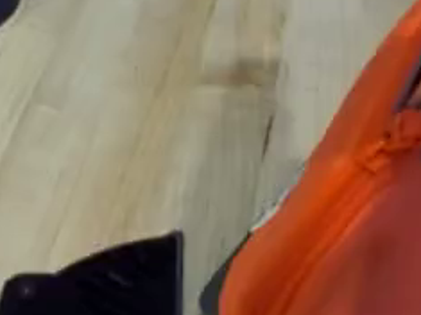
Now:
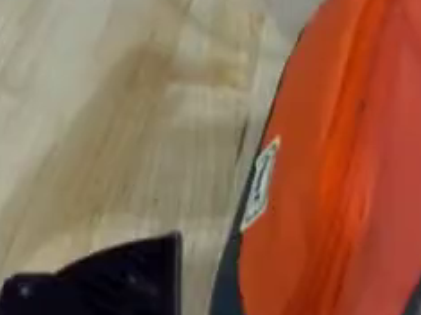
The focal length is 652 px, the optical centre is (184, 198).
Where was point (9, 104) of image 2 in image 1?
[46, 114]
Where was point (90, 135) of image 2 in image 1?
[123, 139]
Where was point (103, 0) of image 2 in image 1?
[130, 10]
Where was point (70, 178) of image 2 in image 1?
[105, 180]
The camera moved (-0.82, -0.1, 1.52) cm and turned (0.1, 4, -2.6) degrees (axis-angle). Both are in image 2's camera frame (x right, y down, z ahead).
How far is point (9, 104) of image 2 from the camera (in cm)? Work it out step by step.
In image 1: (46, 114)
Lens distortion: small
Without the rotation = (46, 114) rotated by (-0.1, -4, 2.6) degrees = (2, 106)
Parallax in x = 2 − 9 = -7 px, too small to triangulate
Depth ≈ 34.5 cm
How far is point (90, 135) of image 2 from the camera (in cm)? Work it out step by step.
In image 1: (123, 139)
Lens distortion: small
Without the rotation = (123, 139) rotated by (-0.1, -4, 2.6) degrees = (79, 136)
Parallax in x = 79 − 90 = -11 px
Pixels from centre = 79 − 184 = -105 px
Depth = (focal length × move right − pixels from centre × move ahead) ÷ parallax = (652 × (-0.82) − (-105) × 1.52) ÷ (-11) = (-534.64 − (-159.6)) ÷ (-11) = -375.04 ÷ (-11) = 34.1 cm
